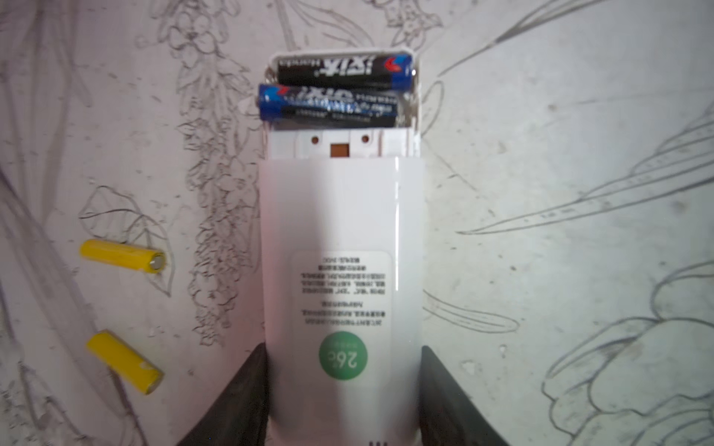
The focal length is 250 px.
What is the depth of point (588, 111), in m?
0.080
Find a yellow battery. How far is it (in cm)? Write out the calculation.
Position in the image: (127, 363)
Edges: (93, 336), (157, 386)
Span in the image = sqrt((157 - 93)^2 + (386 - 336)^2) = 81 px
Physical span ≈ 4.4 cm
Distance = focal length * physical span / span in the image = 250 * 4.4 / 81 = 13.6 cm
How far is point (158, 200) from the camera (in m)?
0.123
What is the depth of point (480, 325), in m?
0.097
